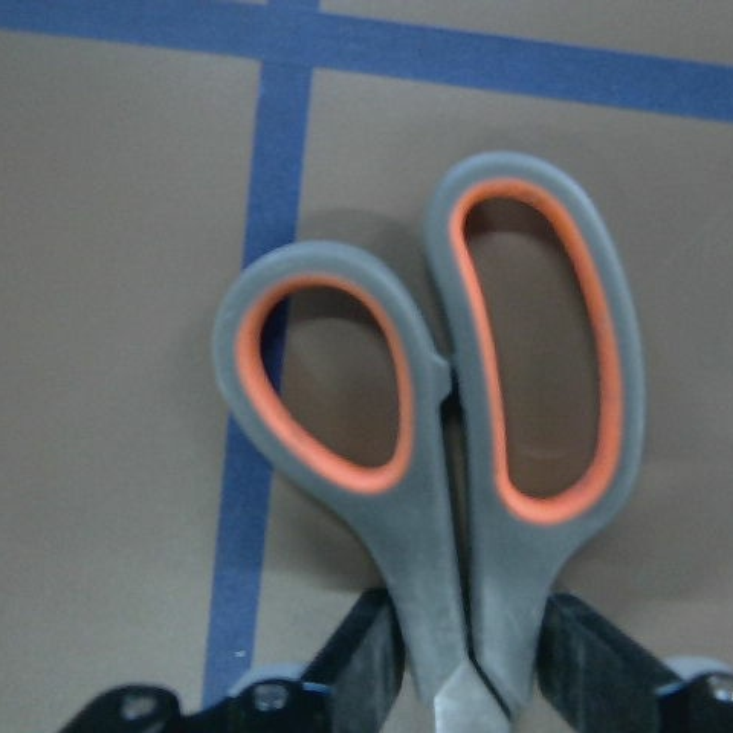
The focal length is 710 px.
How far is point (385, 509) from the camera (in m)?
0.135
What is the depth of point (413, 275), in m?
0.140
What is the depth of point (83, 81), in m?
0.138
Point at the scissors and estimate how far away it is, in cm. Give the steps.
Pixel: (474, 655)
Opposite edges: (344, 519), (637, 331)
Size in pixels = sqrt((637 - 344)^2 + (519 - 331)^2) = 348 px
Physical size: about 6.7 cm
Depth = focal length * physical size / size in pixels = 710 * 6.7 / 348 = 13.7 cm
